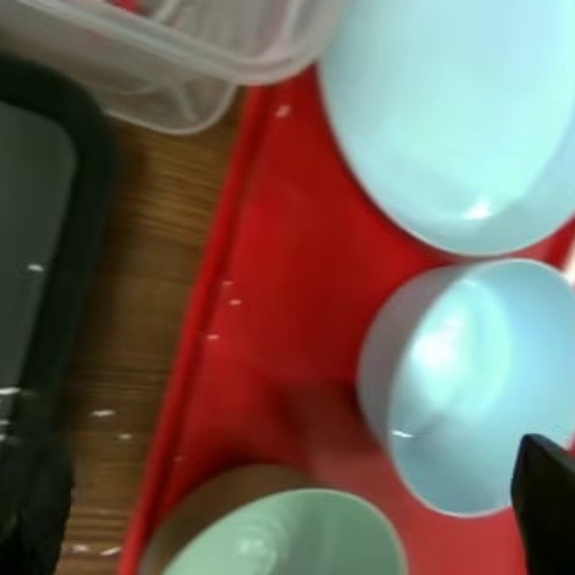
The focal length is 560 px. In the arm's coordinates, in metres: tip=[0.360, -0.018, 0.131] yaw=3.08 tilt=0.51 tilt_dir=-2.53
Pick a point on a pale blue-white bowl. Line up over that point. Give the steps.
Pale blue-white bowl: at (477, 68)
Spot straight below the gripper: (146, 300)
Gap right in the image ≈ 0.160 m
Gap up in the image ≈ 0.103 m
Image right, in the arm's axes = (cos(yaw), sin(yaw)) = (cos(3.08), sin(3.08)) = (-0.998, 0.062)
Image up, in the arm's axes = (-sin(yaw), cos(yaw)) = (-0.062, -0.998)
Move = gap right × image right + gap up × image up = 0.160 × (-0.998, 0.062) + 0.103 × (-0.062, -0.998) = (-0.166, -0.093) m
Target = tip + move = (0.360, -0.018) + (-0.166, -0.093) = (0.194, -0.111) m
Distance to move = √((-0.166)² + (-0.093)²) = 0.190 m
Already lined up (within 0.02 m)? 0.190 ≥ 0.02, so no
